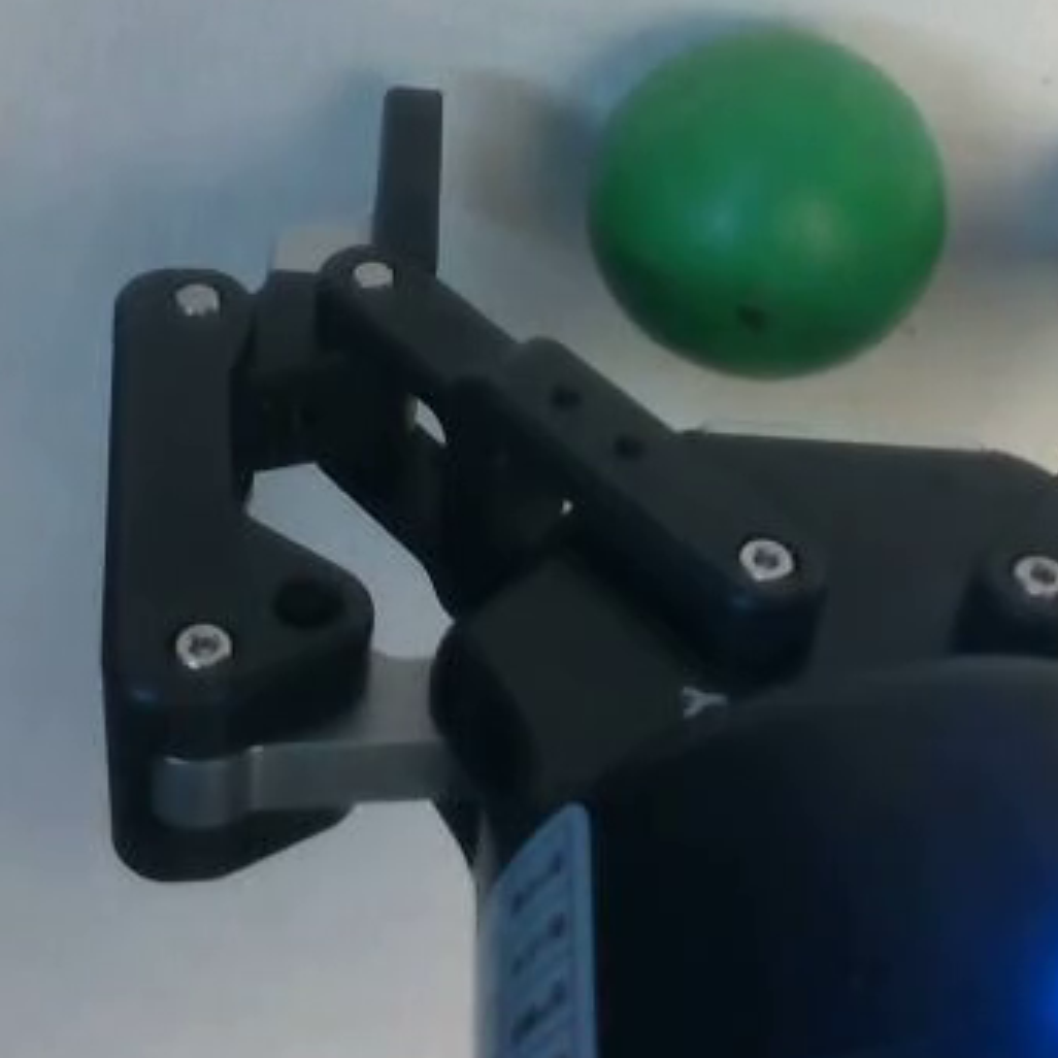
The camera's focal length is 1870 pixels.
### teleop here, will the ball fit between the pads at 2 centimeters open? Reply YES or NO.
NO.

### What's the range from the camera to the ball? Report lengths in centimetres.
21.4

